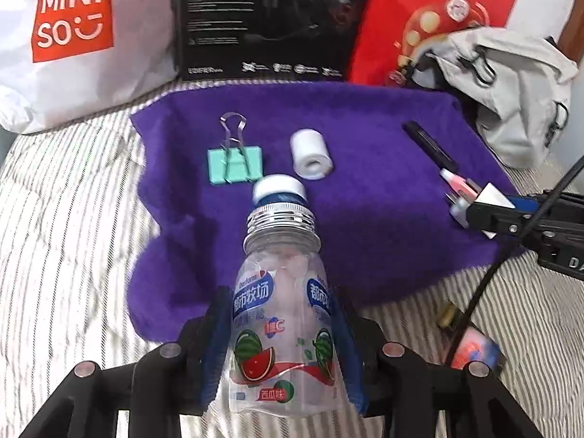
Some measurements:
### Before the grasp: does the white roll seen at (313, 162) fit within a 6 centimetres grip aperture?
yes

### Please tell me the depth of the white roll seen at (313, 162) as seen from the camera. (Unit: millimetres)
It's roughly 231 millimetres from the lens.

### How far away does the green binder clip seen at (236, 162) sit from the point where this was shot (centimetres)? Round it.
It's about 23 centimetres away.

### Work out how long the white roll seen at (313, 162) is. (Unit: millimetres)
Roughly 43 millimetres.

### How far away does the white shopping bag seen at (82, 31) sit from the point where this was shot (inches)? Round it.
Roughly 7 inches from the viewpoint.

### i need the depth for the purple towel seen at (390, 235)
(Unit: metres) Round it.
Around 0.22 metres.

